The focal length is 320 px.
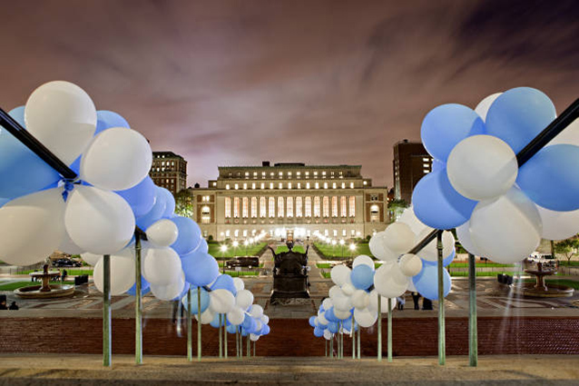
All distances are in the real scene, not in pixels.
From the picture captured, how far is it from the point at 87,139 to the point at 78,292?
2568 cm

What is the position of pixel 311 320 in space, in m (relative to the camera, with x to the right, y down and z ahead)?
(0.75, 4.30, 10.77)

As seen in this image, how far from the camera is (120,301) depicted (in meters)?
20.1

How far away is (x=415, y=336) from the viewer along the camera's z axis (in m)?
11.5

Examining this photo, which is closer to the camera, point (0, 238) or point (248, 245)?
point (0, 238)

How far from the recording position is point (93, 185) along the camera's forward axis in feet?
10.8

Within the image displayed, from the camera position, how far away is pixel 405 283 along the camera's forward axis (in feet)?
16.8

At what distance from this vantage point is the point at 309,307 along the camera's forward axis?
17609 mm

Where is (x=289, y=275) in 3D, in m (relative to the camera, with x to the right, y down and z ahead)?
(-0.03, 4.88, 18.80)

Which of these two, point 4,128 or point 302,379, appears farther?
point 4,128

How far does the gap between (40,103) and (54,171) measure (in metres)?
0.63

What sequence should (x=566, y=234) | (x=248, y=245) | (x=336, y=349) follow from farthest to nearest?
(x=248, y=245) > (x=336, y=349) > (x=566, y=234)

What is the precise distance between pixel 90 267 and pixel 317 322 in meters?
44.5

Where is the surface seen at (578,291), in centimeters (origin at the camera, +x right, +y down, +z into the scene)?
(2152, 737, 2369)

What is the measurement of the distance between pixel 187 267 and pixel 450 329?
11.2m

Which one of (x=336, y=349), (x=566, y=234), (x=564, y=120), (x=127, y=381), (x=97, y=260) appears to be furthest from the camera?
(x=336, y=349)

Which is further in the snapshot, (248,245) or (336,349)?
(248,245)

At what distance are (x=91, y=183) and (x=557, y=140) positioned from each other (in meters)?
4.51

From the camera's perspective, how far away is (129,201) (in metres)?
3.63

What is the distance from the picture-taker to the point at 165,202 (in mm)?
4684

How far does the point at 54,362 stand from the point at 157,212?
2.28 m

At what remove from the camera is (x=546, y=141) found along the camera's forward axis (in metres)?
2.69

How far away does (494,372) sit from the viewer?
7.94 ft
